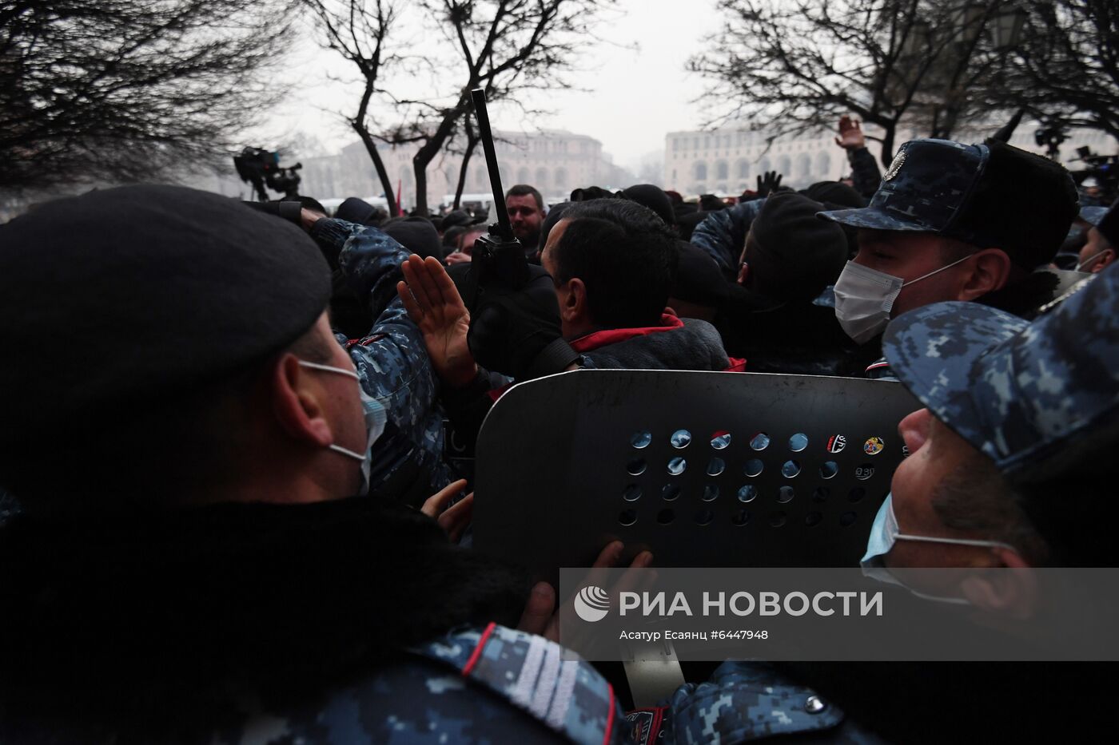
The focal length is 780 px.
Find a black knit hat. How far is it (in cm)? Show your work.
Pixel: (794, 248)
Edges: (788, 192), (798, 300)
Size in pixels = sqrt((798 - 788)**2 + (300 - 192)**2) = 108 px
Real size ~ 19.7 cm
Depth = focal length * real size / size in pixels = 780 * 19.7 / 108 = 142.3 cm
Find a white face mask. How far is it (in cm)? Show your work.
Pixel: (893, 535)
Edges: (866, 541), (1014, 549)
Size in pixels = sqrt((1014 - 866)**2 + (549 - 541)**2) = 148 px
Real size ~ 12.8 cm
Depth = focal length * real size / size in pixels = 780 * 12.8 / 148 = 67.5 cm
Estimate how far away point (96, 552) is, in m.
0.506
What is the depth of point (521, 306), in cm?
91.9
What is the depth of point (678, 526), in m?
0.754
